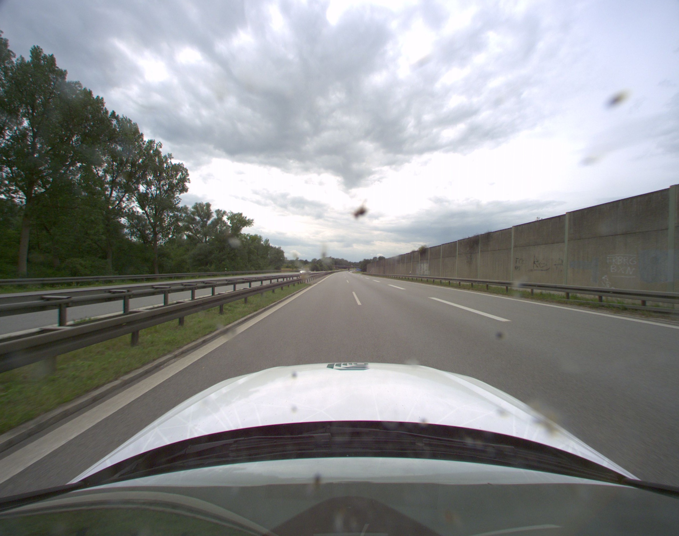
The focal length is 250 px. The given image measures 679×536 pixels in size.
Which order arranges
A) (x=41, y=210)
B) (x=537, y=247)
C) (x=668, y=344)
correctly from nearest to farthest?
(x=668, y=344) < (x=537, y=247) < (x=41, y=210)

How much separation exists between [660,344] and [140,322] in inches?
383

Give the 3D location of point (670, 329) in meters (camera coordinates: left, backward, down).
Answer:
(-7.90, -6.15, 1.51)

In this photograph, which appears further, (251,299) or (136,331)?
(251,299)

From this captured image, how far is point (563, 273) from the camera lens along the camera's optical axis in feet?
42.1

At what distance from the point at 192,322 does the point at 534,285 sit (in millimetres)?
14385

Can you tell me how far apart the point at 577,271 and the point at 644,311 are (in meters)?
4.70

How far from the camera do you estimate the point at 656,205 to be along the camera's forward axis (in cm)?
909

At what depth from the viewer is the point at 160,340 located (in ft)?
16.2

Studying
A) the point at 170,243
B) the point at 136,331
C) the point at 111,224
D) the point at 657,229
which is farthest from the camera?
the point at 170,243

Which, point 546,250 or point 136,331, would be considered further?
point 546,250

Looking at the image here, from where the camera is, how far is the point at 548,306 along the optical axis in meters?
9.95

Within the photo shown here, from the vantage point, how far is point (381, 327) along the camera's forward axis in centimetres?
661

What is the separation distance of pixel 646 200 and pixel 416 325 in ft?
34.3

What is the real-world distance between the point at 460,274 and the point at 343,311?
1841 centimetres

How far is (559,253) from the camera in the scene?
43.0 feet

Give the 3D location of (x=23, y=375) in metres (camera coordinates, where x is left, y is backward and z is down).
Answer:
(3.96, -3.14, 1.33)

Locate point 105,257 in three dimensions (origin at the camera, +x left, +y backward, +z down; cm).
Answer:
(4584, -4887, -167)

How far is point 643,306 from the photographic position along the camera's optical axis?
8333 millimetres

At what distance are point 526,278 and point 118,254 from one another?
6604 centimetres

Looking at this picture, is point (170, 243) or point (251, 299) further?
point (170, 243)

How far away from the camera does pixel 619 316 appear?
304 inches

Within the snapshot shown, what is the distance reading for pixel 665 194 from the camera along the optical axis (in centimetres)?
884
